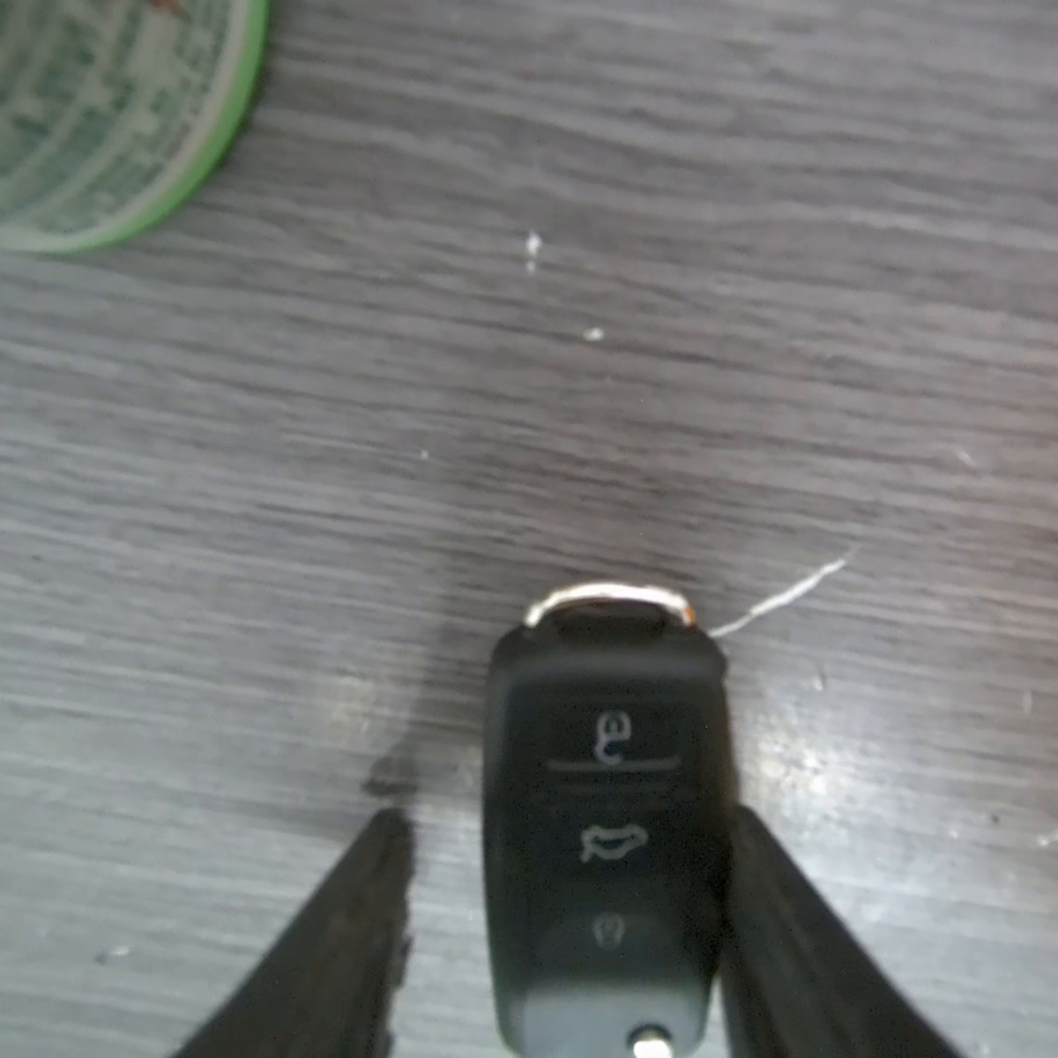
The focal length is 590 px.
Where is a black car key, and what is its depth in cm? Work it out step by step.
Position in the image: (609, 780)
Endpoints: (483, 821), (727, 821)
Span in pixels = 727 − 483 = 244 px
True span ≈ 3.2 cm
Depth = focal length × true span / span in pixels = 590 × 3.2 / 244 = 7.7 cm
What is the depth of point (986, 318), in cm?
7.5
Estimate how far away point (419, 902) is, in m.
0.100
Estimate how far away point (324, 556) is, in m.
0.085
